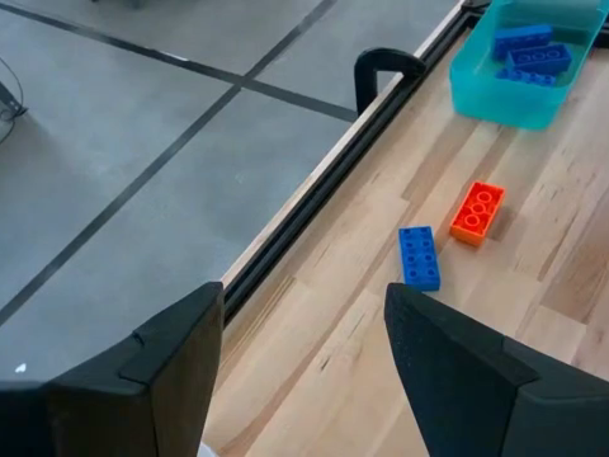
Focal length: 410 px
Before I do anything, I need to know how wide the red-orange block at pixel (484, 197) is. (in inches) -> Probably around 1.2 in.
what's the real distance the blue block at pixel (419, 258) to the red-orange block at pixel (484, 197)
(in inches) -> They're about 3.8 in apart.
